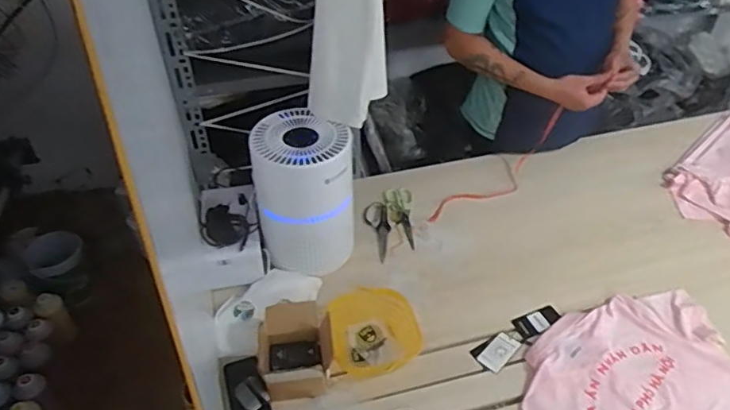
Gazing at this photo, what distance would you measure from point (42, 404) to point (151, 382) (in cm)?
32.4

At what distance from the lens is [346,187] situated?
3.690 ft

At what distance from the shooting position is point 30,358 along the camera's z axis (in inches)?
70.51

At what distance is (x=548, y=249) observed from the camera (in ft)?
4.263

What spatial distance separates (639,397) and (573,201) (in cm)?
53.9

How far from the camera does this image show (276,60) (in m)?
1.165

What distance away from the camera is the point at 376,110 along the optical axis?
7.911 ft

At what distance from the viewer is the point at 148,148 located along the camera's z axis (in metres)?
1.218

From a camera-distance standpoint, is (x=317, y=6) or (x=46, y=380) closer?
(x=317, y=6)

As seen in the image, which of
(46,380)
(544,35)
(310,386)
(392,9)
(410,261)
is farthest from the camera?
(392,9)

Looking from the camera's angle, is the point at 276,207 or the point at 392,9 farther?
the point at 392,9

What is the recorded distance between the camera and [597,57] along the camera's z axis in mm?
1536

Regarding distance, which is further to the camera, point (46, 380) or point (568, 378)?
point (46, 380)

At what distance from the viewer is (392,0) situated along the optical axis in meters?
2.020

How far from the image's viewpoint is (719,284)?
1246 mm

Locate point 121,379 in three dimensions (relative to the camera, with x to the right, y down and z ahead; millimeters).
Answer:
(-757, 541, 1781)

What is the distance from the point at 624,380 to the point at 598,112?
6.363ft

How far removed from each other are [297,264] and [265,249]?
0.264 ft

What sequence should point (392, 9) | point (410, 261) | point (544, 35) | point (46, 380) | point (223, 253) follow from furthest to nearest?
point (392, 9) > point (46, 380) > point (544, 35) > point (410, 261) > point (223, 253)

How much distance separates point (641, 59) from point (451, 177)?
1.654m

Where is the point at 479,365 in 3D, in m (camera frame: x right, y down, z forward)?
(0.216, 0.304, 1.084)

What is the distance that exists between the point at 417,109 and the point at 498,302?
5.041ft

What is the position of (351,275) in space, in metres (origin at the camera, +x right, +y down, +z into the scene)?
(-0.029, 0.150, 1.220)
